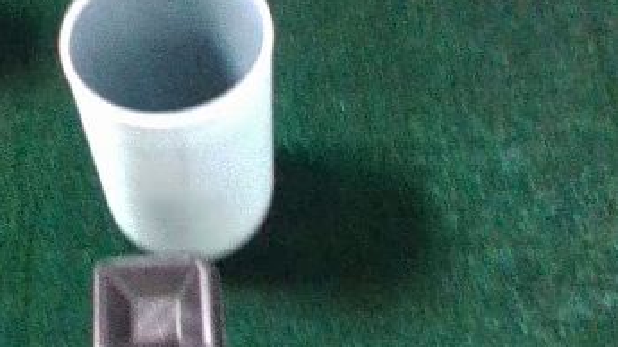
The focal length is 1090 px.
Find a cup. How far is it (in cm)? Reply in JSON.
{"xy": [167, 36], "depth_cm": 41.2}
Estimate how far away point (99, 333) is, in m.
0.34
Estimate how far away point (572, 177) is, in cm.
45.3
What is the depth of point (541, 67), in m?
0.48
